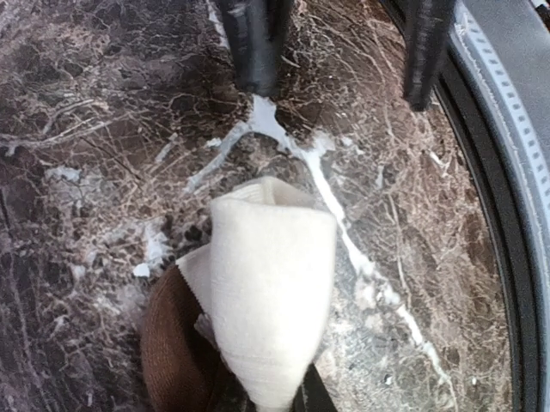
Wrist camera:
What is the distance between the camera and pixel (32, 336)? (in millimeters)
It's about 79 millimeters away.

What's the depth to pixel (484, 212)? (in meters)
Roughly 0.143 meters from the viewpoint.

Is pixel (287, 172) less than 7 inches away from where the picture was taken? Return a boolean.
true

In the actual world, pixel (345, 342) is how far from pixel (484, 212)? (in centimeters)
About 11.5 centimeters.

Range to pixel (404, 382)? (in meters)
0.112 meters or so.

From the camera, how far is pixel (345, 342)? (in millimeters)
The depth is 109 millimeters.

